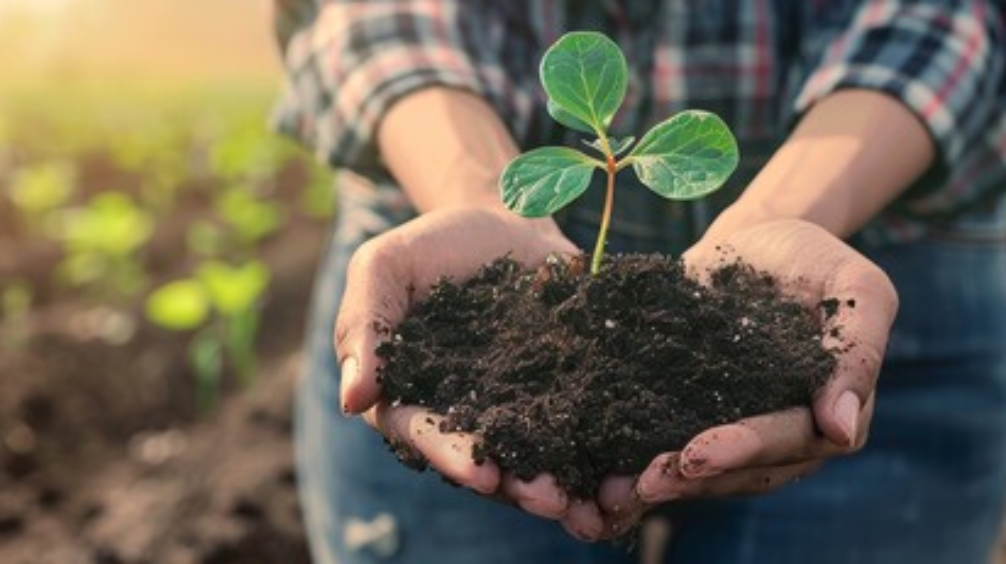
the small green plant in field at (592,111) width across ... 8cm
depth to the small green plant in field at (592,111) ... 95cm
